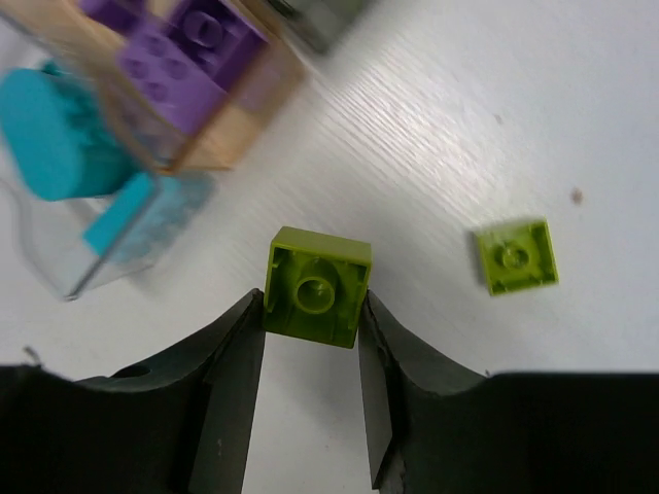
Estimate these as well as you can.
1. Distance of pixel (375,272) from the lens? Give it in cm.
The depth is 22.7 cm.
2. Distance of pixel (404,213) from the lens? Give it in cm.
The depth is 21.9 cm.
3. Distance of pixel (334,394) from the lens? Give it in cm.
The depth is 24.3 cm.
